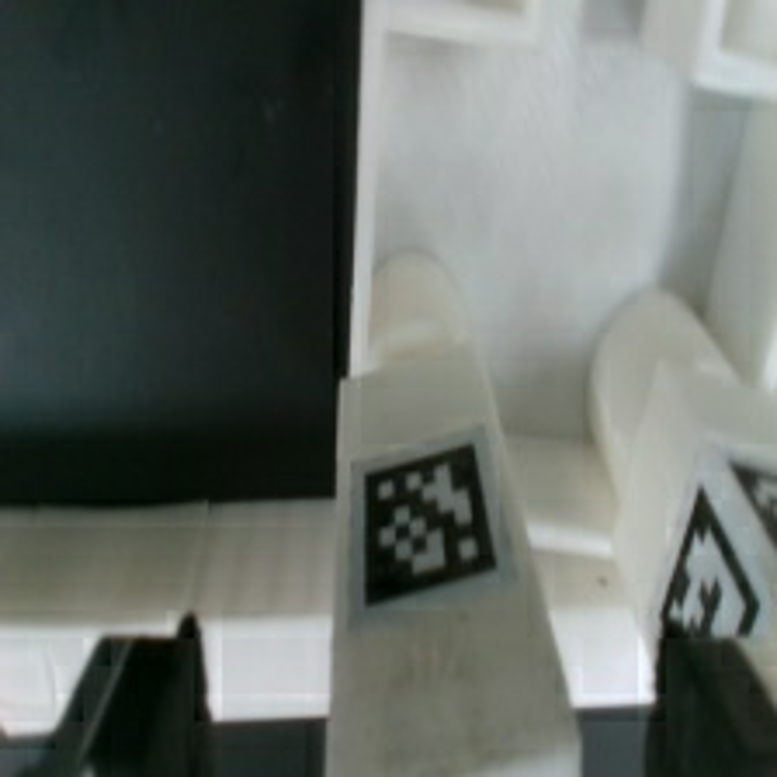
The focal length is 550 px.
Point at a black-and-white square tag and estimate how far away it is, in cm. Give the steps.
Position in the image: (431, 518)
Edges: (356, 536), (498, 500)
Apparent span = √((498 − 356)² + (536 − 500)²) = 146 px
Real span ≈ 2.4 cm
Distance from the camera = focal length × real span ÷ apparent span = 550 × 2.4 ÷ 146 = 9.0 cm
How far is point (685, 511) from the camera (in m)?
0.119
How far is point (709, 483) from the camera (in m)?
0.112
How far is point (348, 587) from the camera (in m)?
0.085
